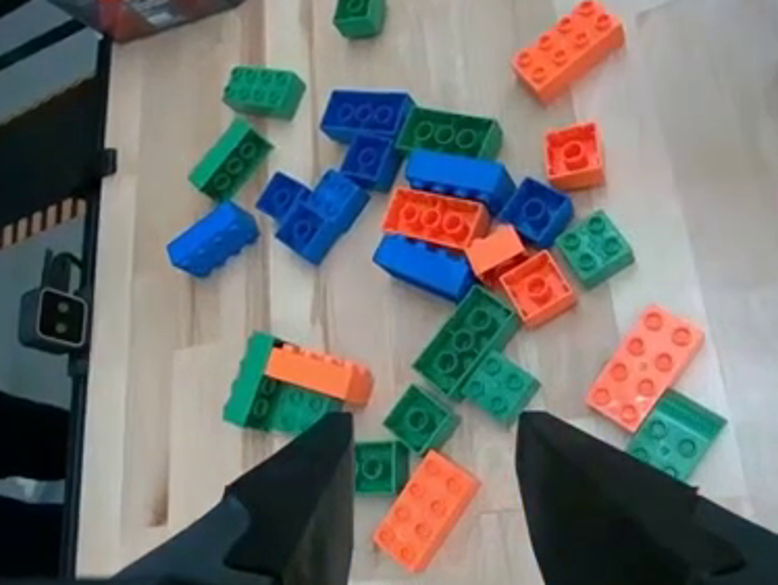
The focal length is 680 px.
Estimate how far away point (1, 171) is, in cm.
227.7
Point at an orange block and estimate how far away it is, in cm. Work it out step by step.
Pixel: (429, 506)
Edges: (396, 556), (456, 466)
Size in the image = √((456 − 396)² + (556 − 466)²) = 108 px
True size ≈ 6.4 cm
Distance from the camera = focal length × true size / size in the image = 680 × 6.4 / 108 = 40.3 cm
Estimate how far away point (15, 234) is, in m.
2.143
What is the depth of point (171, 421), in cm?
50.9
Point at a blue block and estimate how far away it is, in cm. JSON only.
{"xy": [421, 263], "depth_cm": 41.6}
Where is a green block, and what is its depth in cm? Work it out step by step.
Pixel: (595, 252)
Edges: (576, 225), (613, 276)
Size in the image = √((613 − 576)² + (276 − 225)²) = 63 px
True size ≈ 3.6 cm
Distance from the camera = focal length × true size / size in the image = 680 × 3.6 / 63 = 38.9 cm
